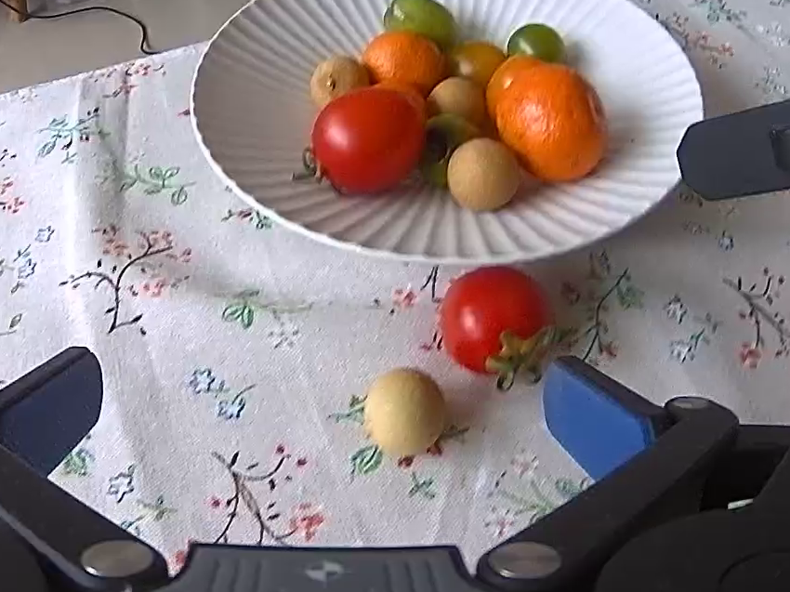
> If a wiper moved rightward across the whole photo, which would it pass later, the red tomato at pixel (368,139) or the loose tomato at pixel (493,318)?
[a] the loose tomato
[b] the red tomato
a
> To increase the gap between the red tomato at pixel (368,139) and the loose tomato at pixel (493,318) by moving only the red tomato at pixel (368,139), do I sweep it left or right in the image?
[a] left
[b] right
a
